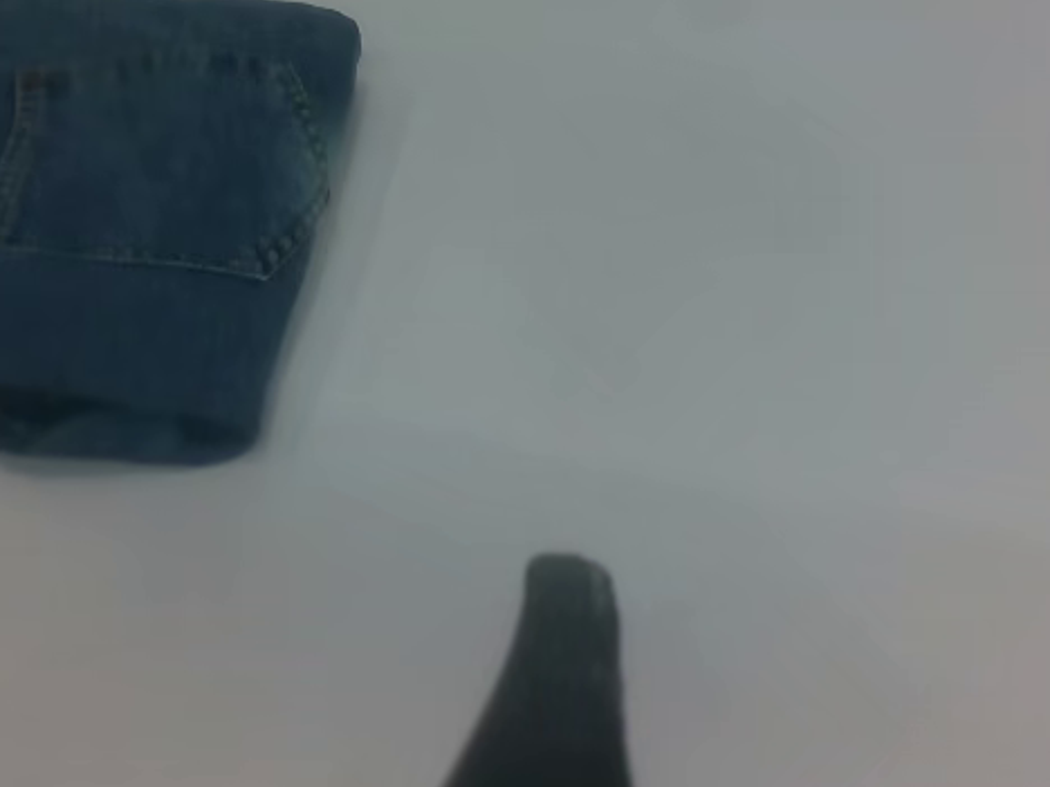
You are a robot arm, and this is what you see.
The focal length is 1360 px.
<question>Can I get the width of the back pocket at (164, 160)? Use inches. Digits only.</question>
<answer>4.8</answer>
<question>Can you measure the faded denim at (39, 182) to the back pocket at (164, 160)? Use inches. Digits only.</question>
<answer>1.9</answer>
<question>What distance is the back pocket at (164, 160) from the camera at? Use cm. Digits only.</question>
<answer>52.8</answer>
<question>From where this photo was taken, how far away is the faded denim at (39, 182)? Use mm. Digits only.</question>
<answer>511</answer>
